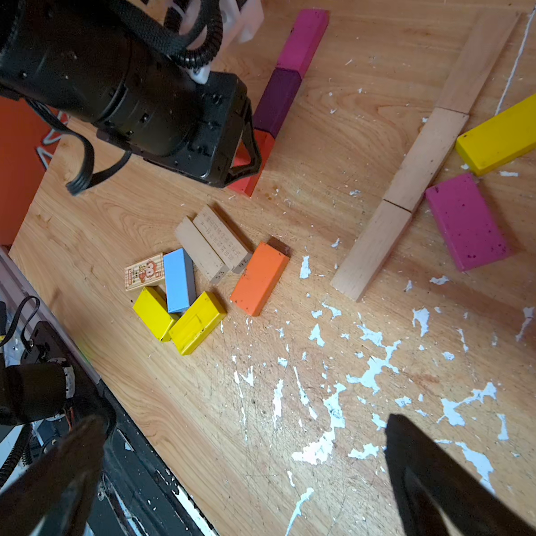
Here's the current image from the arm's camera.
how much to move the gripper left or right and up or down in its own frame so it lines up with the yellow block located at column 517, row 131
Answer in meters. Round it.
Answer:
Move the gripper 0.19m right and 0.07m up.
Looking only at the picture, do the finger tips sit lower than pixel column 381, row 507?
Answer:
No.
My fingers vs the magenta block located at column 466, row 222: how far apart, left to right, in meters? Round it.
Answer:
Roughly 0.15m right.
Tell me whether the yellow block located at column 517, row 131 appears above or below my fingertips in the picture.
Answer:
The yellow block located at column 517, row 131 appears above the fingertips in the picture.
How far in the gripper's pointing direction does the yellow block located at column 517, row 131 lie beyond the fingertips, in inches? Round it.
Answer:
6in along the approach axis.
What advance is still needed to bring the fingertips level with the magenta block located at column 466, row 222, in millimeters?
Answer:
I'd say 138mm.
